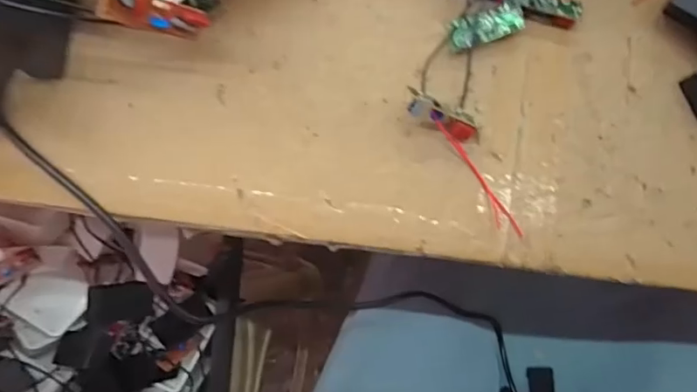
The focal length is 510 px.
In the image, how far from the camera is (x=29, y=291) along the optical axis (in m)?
0.47

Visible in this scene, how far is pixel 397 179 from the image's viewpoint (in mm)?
279

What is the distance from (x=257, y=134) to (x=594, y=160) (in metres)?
0.19

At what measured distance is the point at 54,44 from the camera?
0.935 feet

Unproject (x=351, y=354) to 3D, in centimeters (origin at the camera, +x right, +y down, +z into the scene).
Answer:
(0.4, 13.8, 44.6)

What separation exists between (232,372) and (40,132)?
1.202 ft

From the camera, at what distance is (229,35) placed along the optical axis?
11.51 inches

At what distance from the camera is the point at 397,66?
11.34 inches

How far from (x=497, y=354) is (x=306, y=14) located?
358mm

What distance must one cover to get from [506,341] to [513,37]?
0.32m

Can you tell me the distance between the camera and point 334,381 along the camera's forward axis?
0.45 meters

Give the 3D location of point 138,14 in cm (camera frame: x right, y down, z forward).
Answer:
(-9.4, -8.2, 24.9)

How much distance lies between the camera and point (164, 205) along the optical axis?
0.918 ft

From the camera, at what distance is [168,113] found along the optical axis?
289 millimetres

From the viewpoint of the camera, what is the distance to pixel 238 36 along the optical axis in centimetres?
29.3

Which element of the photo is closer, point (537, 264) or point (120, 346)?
point (537, 264)

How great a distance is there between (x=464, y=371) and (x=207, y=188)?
0.31 metres

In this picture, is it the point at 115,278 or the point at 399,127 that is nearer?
the point at 399,127

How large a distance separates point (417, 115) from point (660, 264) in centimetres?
15.9

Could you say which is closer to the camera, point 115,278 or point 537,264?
point 537,264

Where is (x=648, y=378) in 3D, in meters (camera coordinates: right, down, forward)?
(0.266, 0.162, 0.421)
